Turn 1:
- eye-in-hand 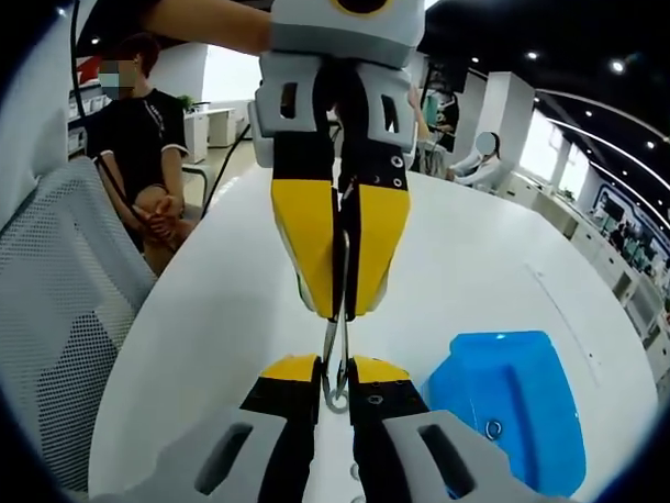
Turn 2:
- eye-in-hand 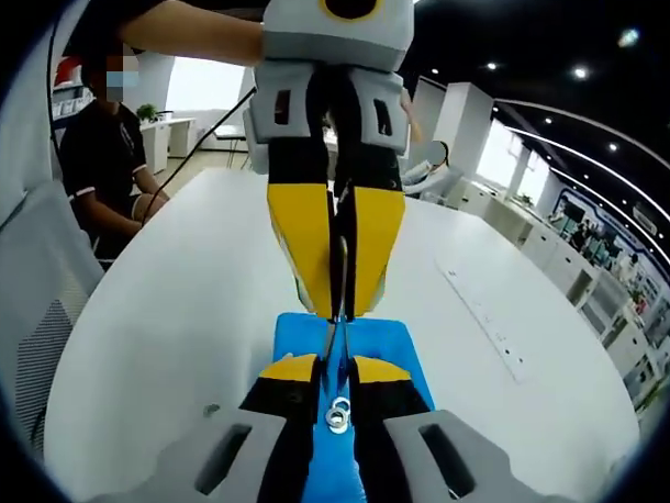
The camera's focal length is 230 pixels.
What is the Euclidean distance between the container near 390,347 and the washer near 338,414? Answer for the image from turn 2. 8.5 cm
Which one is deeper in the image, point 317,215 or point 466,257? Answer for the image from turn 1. Point 466,257
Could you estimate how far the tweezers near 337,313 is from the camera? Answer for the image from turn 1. 7.9 cm
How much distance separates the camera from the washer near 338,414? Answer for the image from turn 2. 16.4 cm
